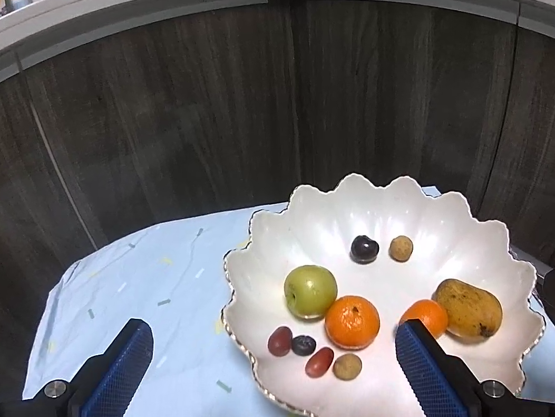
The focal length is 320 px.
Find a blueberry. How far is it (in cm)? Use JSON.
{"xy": [363, 248], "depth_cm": 33.0}
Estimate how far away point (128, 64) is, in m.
0.360
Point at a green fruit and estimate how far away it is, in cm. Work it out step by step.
Pixel: (308, 287)
Endpoints: (310, 265), (310, 319)
Size in pixels = 319 - 265 = 54 px
Physical size ≈ 4.8 cm
Depth = focal length * physical size / size in pixels = 320 * 4.8 / 54 = 28.4 cm
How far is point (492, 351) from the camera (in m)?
0.224
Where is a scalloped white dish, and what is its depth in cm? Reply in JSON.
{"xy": [376, 408], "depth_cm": 21.9}
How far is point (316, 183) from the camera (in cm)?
68.8
